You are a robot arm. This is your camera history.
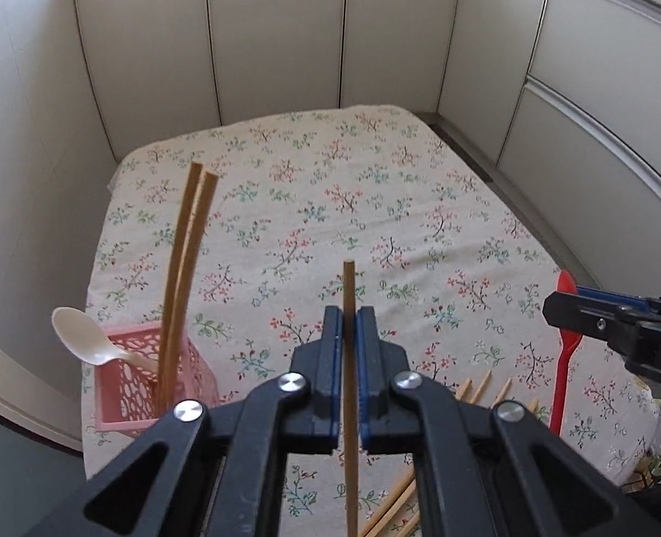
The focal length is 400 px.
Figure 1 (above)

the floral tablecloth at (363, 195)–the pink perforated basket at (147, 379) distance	0.346 m
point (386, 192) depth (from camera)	0.449 m
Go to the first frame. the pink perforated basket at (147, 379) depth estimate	0.253 m
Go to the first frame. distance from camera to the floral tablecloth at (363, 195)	0.443 m
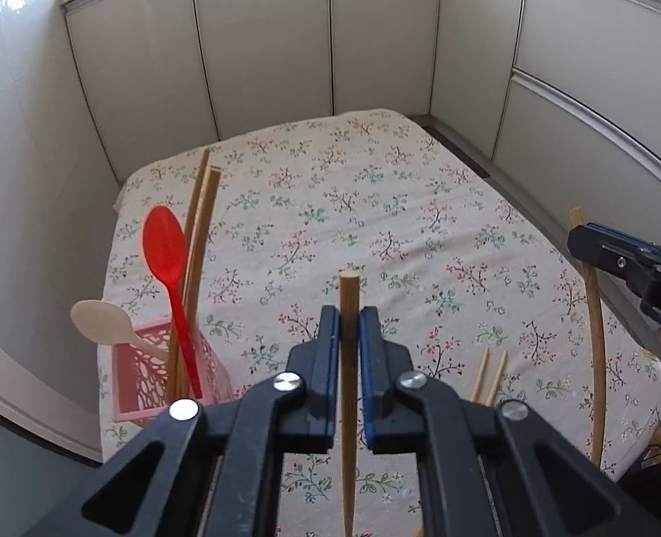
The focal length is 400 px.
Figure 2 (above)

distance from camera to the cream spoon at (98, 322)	0.187 m
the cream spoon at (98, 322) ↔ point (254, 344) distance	0.159 m
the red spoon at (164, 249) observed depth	0.171 m
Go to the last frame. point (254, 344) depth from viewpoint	0.317 m
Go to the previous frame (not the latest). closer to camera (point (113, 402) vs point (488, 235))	point (113, 402)
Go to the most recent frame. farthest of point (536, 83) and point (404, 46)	point (404, 46)
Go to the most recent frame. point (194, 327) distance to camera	0.215 m
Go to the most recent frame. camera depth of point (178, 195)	0.481 m
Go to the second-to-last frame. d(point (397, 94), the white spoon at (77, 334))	1.111 m
